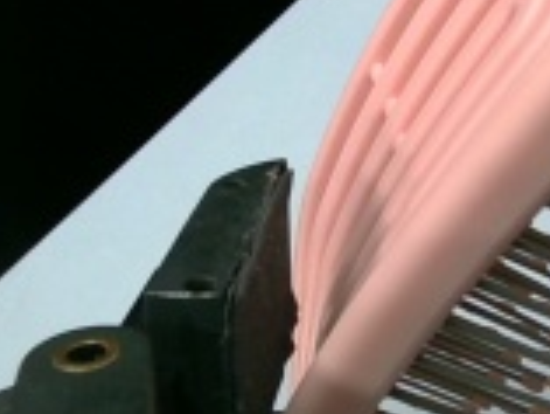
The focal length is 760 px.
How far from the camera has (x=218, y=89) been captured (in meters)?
0.50

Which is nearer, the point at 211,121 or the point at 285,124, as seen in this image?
the point at 285,124

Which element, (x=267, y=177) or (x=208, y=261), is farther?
(x=267, y=177)

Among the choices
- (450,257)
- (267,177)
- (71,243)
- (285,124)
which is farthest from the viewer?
(71,243)

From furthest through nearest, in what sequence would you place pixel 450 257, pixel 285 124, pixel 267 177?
pixel 285 124 > pixel 267 177 > pixel 450 257

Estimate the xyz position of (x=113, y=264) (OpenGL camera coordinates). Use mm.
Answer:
(-85, -31, -428)

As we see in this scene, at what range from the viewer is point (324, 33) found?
47.1 centimetres

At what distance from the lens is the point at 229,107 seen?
1.564 feet

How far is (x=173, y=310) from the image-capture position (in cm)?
7.4

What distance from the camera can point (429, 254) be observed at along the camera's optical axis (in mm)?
76

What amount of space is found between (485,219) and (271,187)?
0.104 ft

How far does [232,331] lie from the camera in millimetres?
73

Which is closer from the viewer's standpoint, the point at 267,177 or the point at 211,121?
the point at 267,177

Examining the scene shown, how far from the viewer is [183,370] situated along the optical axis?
75mm

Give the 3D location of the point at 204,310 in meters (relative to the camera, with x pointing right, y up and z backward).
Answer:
(-0.006, -0.009, -0.073)

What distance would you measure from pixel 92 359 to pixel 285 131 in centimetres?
35.1

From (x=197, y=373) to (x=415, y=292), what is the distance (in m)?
0.02

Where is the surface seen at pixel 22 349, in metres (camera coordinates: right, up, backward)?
(-0.129, -0.073, -0.422)

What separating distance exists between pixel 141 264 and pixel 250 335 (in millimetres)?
338

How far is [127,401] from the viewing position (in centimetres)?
6.6

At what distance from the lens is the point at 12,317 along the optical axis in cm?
45.2

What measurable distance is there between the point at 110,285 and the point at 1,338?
0.07 metres
